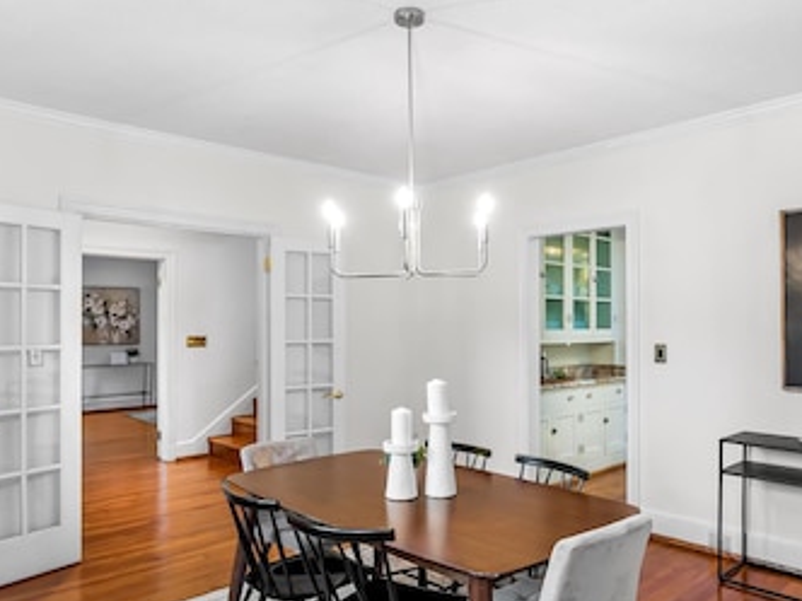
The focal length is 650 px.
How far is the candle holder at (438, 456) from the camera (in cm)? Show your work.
Edges: (440, 414), (440, 500)
Real size ≈ 34.1 cm
Apparent size = 500 − 414 = 86 px
Distance from the camera = focal length × real size ÷ apparent size = 650 × 34.1 ÷ 86 = 257.7 cm
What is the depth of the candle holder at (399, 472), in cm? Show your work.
Edges: (402, 443), (400, 502)
Real size ≈ 23.0 cm
Apparent size = √((402 − 400)² + (502 − 443)²) = 59 px
Distance from the camera = focal length × real size ÷ apparent size = 650 × 23.0 ÷ 59 = 253.4 cm
